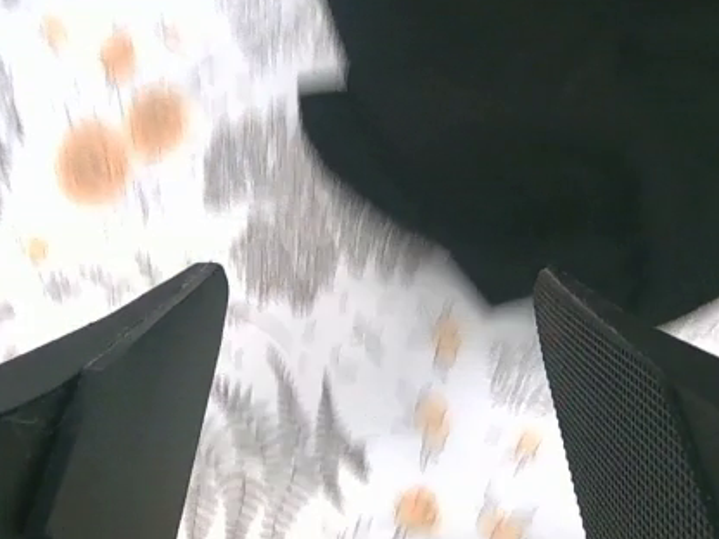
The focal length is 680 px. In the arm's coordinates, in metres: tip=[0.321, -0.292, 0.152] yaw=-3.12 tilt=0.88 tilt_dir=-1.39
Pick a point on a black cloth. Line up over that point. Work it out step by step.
Black cloth: at (638, 9)
Going straight down, the gripper lands at: (441, 240)
Offset right in the image ≈ 0.078 m
Offset up in the image ≈ 0.092 m
Image right, in the arm's axes = (cos(yaw), sin(yaw)) = (cos(-3.12), sin(-3.12)) = (-1.000, -0.022)
Image up, in the arm's axes = (-sin(yaw), cos(yaw)) = (0.022, -1.000)
Move = offset right · image right + offset up · image up = 0.078 · (-1.000, -0.022) + 0.092 · (0.022, -1.000) = (-0.076, -0.094) m
Goal = tip + move = (0.321, -0.292) + (-0.076, -0.094) = (0.245, -0.386) m
Distance to move = √((-0.076)² + (-0.094)²) = 0.121 m
Already lined up (within 0.02 m)? 0.121 ≥ 0.02, so no
